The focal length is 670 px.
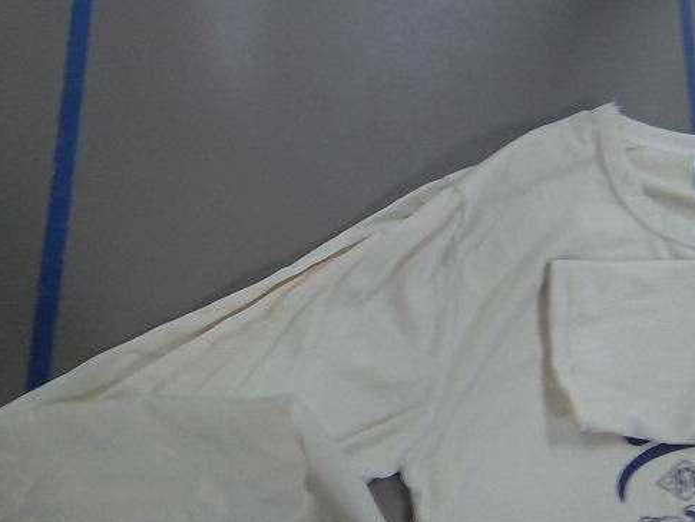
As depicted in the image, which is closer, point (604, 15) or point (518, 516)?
point (518, 516)

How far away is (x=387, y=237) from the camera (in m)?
0.373

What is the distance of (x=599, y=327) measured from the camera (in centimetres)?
40.1

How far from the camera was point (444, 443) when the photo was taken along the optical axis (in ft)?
1.186

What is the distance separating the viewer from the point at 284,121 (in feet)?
1.205

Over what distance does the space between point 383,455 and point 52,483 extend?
0.518 ft

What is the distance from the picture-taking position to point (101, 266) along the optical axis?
32.7 cm

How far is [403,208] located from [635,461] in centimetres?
19.8

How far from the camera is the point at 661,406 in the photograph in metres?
0.403

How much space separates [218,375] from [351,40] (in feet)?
0.673

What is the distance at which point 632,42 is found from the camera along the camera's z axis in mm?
450

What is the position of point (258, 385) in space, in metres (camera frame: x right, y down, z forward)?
(-0.045, 0.063, 0.340)

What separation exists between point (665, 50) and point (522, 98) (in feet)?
0.412

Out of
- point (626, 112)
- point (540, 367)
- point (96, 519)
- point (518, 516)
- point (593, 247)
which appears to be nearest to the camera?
point (96, 519)

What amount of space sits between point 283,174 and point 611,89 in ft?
0.762

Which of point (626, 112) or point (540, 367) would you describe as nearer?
point (540, 367)

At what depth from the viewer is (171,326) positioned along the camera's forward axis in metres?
0.331

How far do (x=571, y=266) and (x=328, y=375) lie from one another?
0.163 m

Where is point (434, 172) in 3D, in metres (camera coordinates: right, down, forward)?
(0.051, -0.052, 0.390)

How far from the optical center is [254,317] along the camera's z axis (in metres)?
0.344

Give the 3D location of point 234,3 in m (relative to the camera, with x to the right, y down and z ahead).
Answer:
(-0.064, -0.145, 0.370)

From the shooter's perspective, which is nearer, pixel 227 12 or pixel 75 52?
pixel 75 52

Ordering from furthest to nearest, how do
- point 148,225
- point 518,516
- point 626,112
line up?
point 626,112 > point 518,516 > point 148,225
